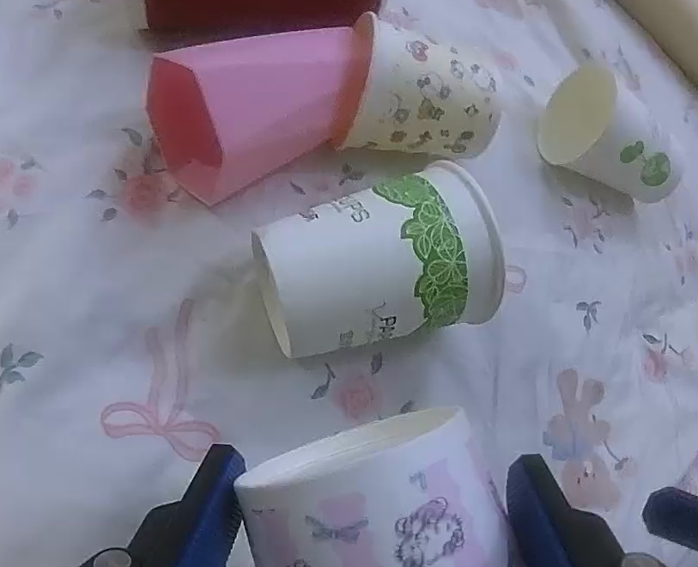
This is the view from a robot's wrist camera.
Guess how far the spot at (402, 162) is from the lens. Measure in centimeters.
27 centimeters
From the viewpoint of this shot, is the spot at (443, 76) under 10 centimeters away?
no
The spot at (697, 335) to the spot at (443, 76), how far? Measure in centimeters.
24 centimeters
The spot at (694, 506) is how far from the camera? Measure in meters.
0.14 meters
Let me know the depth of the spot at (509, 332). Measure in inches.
10 inches
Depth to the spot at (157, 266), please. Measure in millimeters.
213 millimeters
